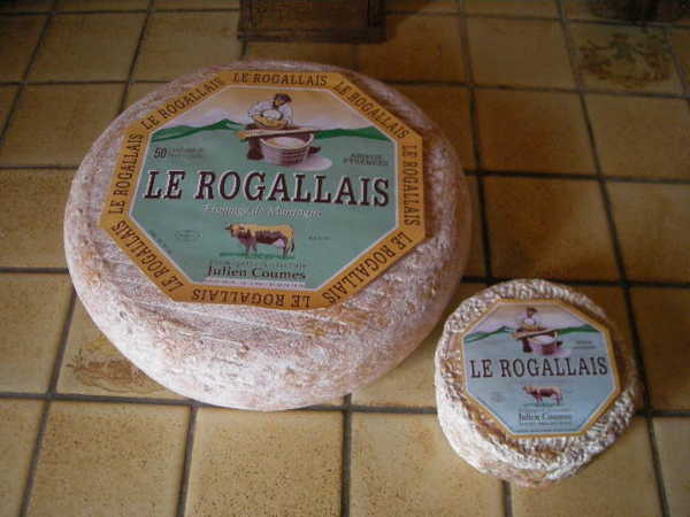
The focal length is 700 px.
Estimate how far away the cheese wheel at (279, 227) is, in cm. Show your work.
Edge pixels: (63, 235), (471, 235)
True size: about 30.4 cm
Size in pixels = 471 - 63 = 408 px
Distance = focal length * true size / size in pixels = 700 * 30.4 / 408 = 52.2 cm
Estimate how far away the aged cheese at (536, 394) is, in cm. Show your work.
Edge pixels: (536, 279), (536, 485)
True size: about 14.3 cm
Size in pixels = 485 - 279 = 206 px
Distance = focal length * true size / size in pixels = 700 * 14.3 / 206 = 48.6 cm
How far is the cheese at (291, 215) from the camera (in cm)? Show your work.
Edge pixels: (63, 235), (471, 235)
True size: about 30.3 cm
Size in pixels = 471 - 63 = 408 px
Distance = focal length * true size / size in pixels = 700 * 30.3 / 408 = 52.0 cm
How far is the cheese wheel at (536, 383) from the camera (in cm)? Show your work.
Edge pixels: (532, 279), (532, 486)
True size: about 14.3 cm
Size in pixels = 486 - 279 = 207 px
Distance = focal length * true size / size in pixels = 700 * 14.3 / 207 = 48.4 cm
